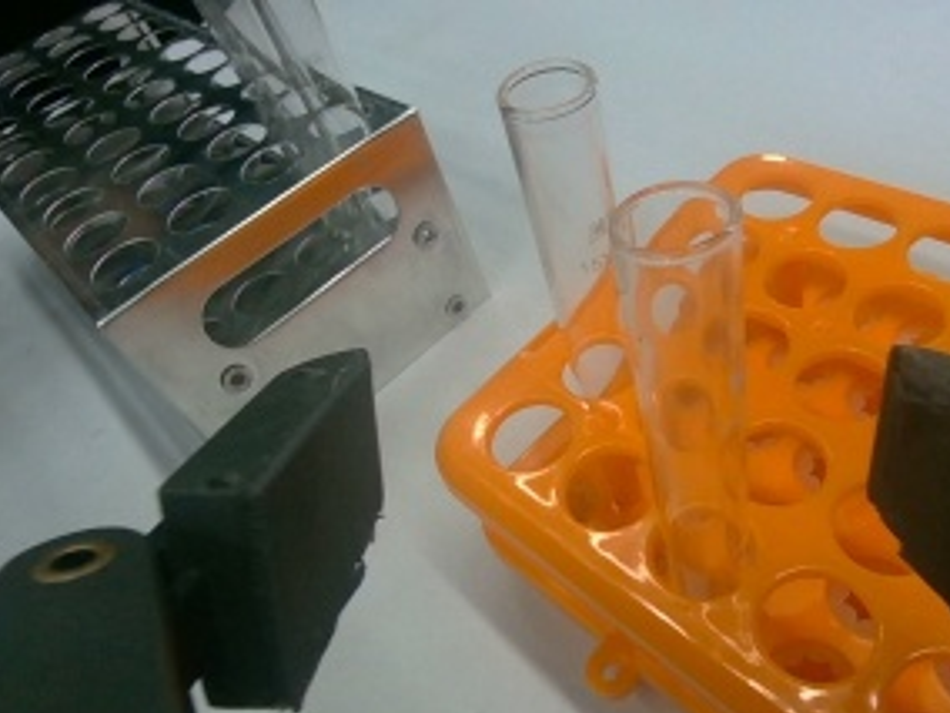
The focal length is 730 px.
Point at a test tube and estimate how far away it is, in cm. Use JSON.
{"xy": [677, 225], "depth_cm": 8.8}
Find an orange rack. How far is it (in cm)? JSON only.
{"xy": [827, 667], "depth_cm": 11.4}
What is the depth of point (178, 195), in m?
0.20
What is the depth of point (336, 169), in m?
0.20
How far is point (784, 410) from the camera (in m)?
0.14
